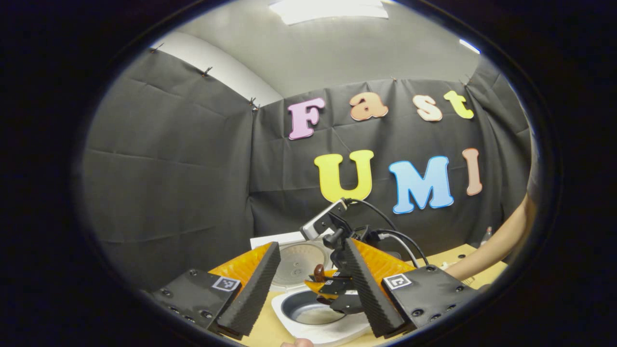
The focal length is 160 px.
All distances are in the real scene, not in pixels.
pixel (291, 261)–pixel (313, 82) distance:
281.8 cm
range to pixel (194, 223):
61.7 cm
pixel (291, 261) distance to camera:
39.4 cm
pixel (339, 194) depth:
85.6 cm
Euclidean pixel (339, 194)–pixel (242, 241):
72.0 cm
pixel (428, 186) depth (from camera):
66.3 cm
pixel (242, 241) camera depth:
87.8 cm
